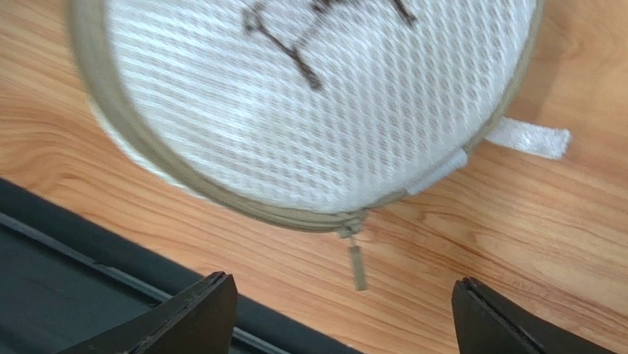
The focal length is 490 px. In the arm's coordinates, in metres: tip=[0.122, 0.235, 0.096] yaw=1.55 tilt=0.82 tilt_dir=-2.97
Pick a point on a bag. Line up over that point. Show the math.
Bag: at (309, 75)
Going straight down, the gripper lands at: (379, 252)
Gap right in the picture ≈ -0.014 m
Gap up in the picture ≈ 0.068 m
Picture right, in the arm's axes = (cos(yaw), sin(yaw)) = (cos(1.55), sin(1.55)) = (0.021, 1.000)
Picture up, in the arm's axes = (-sin(yaw), cos(yaw)) = (-1.000, 0.021)
Move = gap right × picture right + gap up × picture up = -0.014 × (0.021, 1.000) + 0.068 × (-1.000, 0.021) = (-0.068, -0.013) m
Target = tip + move = (0.122, 0.235) + (-0.068, -0.013) = (0.054, 0.222) m
Length of the move = √((-0.068)² + (-0.013)²) = 0.069 m
Lined up before moving (within 0.02 m)? 0.069 ≥ 0.02, so no
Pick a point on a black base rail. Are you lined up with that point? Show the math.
Black base rail: at (4, 267)
Going straight down, the gripper lands at: (379, 252)
Gap right in the picture ≈ -0.219 m
Gap up in the picture ≈ -0.014 m
Picture right, in the arm's axes = (cos(yaw), sin(yaw)) = (cos(1.55), sin(1.55)) = (0.021, 1.000)
Picture up, in the arm's axes = (-sin(yaw), cos(yaw)) = (-1.000, 0.021)
Move = gap right × picture right + gap up × picture up = -0.219 × (0.021, 1.000) + (-0.014) × (-1.000, 0.021) = (0.009, -0.219) m
Target = tip + move = (0.122, 0.235) + (0.009, -0.219) = (0.131, 0.016) m
Length of the move = √(0.009² + (-0.219)²) = 0.219 m
Lined up (within 0.02 m)? 0.219 ≥ 0.02, so no
